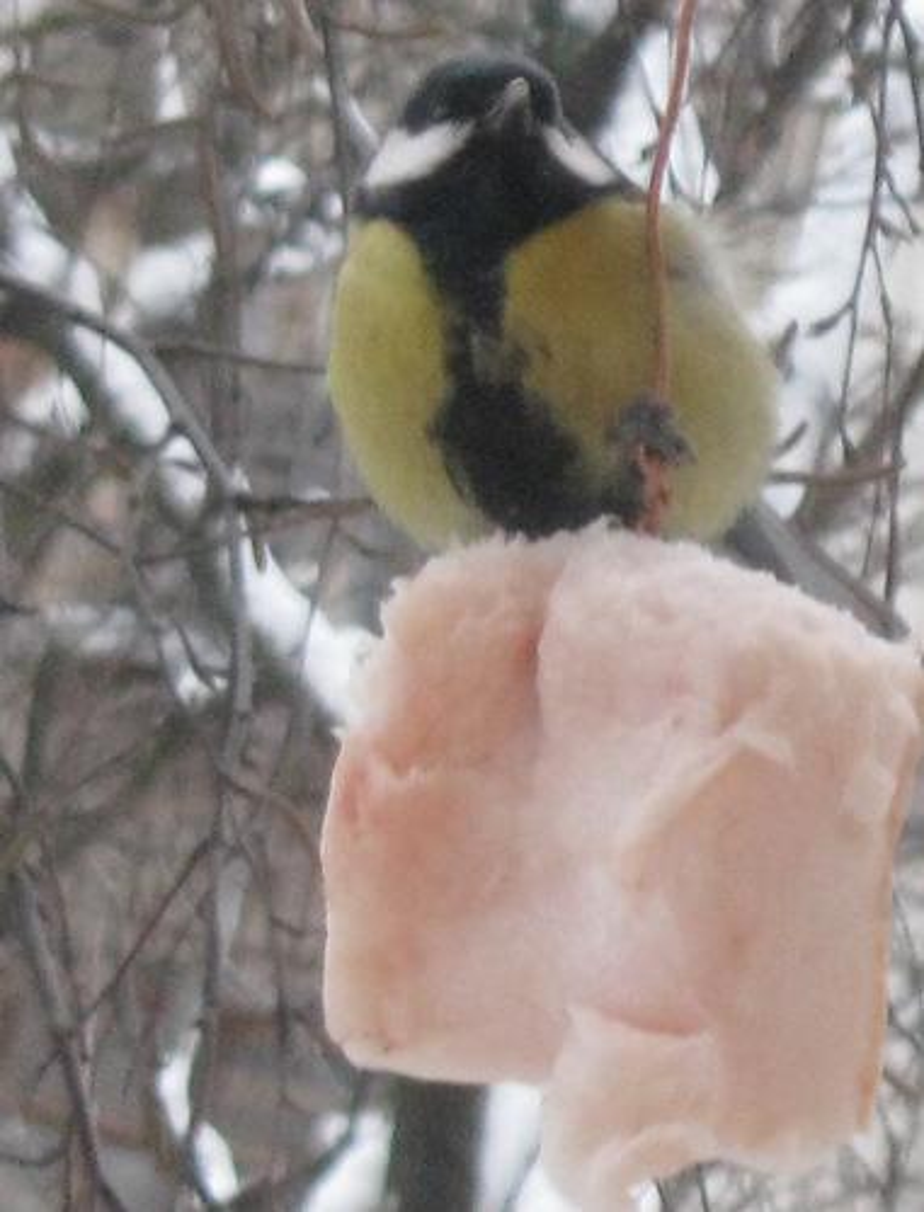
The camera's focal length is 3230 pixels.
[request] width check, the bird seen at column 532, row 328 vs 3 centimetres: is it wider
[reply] yes
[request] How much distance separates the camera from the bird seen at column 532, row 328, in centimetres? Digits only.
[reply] 46.7
